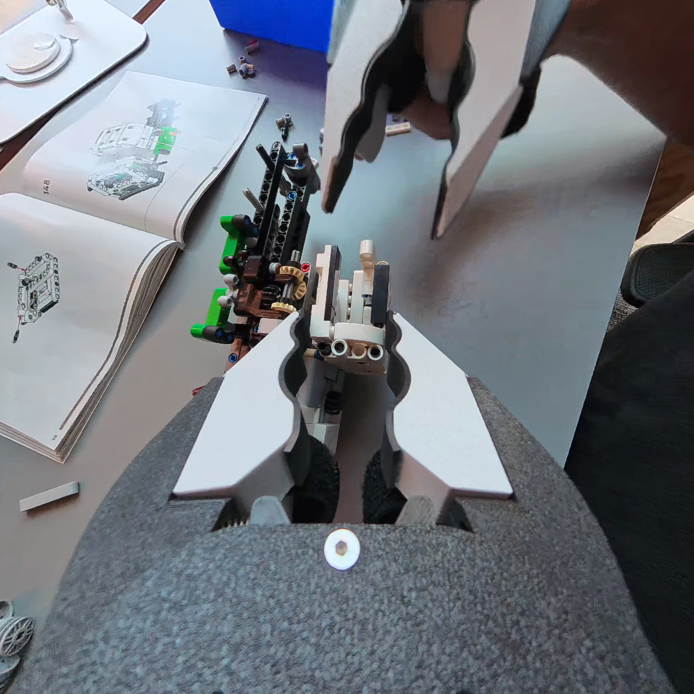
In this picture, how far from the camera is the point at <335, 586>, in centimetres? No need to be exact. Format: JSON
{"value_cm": 5}
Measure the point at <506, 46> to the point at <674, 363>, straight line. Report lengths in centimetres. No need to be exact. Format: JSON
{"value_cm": 19}
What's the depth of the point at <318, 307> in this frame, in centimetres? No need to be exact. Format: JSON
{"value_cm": 14}
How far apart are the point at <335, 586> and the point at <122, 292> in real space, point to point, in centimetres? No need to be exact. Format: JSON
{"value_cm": 27}
